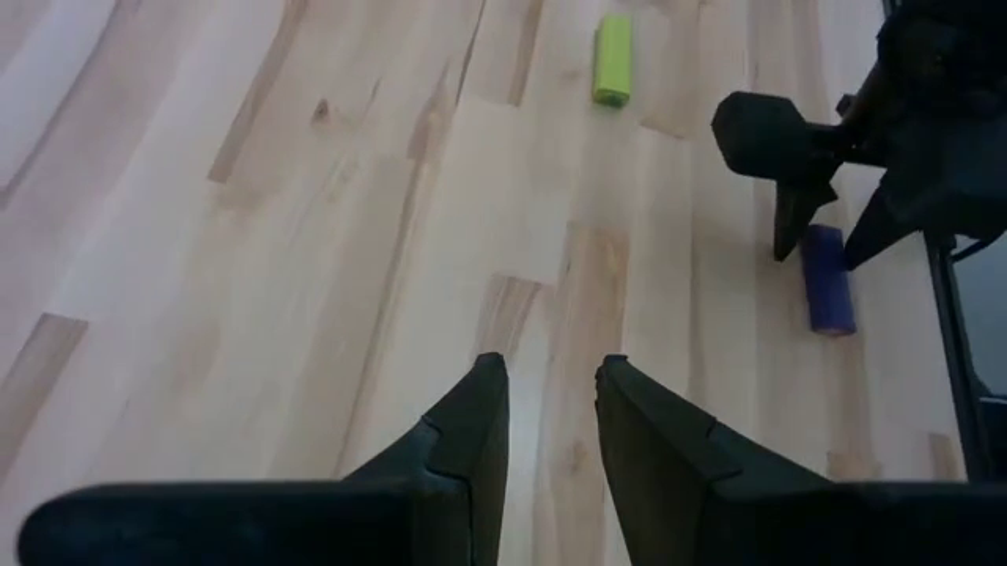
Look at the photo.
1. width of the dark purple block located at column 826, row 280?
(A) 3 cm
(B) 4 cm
(A) 3 cm
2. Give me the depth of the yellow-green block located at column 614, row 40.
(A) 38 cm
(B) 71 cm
(A) 38 cm
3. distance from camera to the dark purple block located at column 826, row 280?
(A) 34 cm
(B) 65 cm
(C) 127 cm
(A) 34 cm
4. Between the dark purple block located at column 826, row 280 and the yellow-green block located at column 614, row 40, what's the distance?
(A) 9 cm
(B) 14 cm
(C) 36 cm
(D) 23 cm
(D) 23 cm
